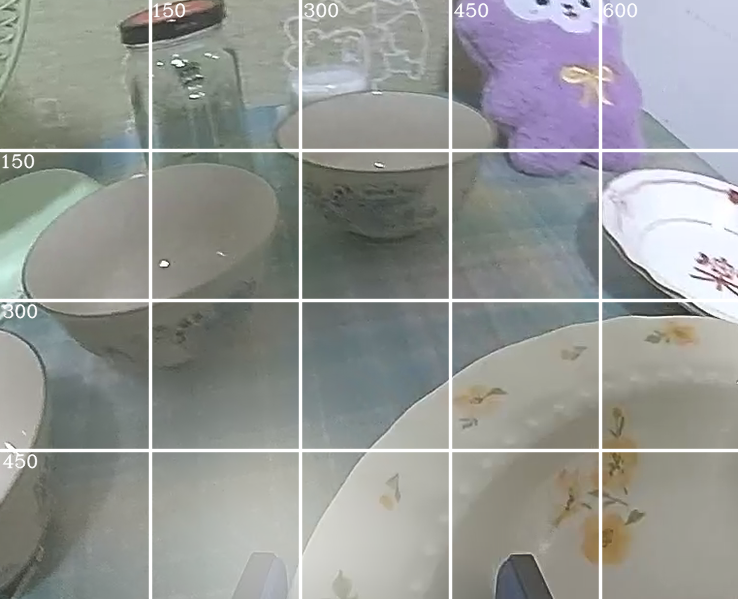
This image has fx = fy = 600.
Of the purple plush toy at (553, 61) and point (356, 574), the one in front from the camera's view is point (356, 574).
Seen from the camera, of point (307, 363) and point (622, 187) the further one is point (622, 187).
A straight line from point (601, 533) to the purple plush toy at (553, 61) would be 37 cm long.
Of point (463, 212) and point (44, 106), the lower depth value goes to point (463, 212).
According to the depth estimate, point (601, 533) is 13 cm from the camera.
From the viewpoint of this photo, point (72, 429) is 26 cm away.
